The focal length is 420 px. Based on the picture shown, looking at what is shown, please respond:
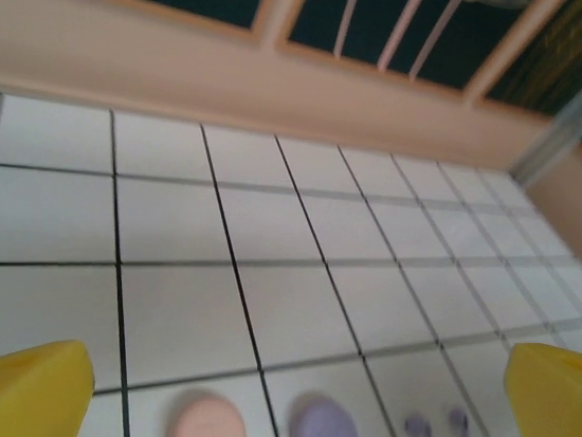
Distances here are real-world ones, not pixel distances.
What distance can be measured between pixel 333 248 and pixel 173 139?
21.3cm

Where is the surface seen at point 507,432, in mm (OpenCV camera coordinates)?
(200, 197, 386)

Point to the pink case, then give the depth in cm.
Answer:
(207,431), 26.6 cm

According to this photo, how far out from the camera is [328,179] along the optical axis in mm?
533

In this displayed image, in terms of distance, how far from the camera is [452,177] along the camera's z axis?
2.244 ft

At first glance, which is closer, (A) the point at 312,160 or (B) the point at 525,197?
(A) the point at 312,160

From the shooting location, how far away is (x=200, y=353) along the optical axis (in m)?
0.316

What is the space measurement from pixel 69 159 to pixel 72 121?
5.6 cm

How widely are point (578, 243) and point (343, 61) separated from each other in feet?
1.805

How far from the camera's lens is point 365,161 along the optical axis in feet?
1.972

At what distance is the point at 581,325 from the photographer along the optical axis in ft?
1.815

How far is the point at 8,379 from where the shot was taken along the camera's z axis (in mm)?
72

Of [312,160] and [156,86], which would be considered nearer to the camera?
[156,86]

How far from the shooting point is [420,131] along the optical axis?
669mm

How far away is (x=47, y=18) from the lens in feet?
1.297

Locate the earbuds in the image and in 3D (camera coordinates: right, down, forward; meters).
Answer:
(419, 428), at (0.105, 0.170, 0.341)

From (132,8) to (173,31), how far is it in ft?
0.143

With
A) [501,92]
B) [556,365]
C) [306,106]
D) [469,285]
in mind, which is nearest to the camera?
[556,365]

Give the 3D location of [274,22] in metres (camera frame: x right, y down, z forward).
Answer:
(-0.018, -0.219, 0.462)
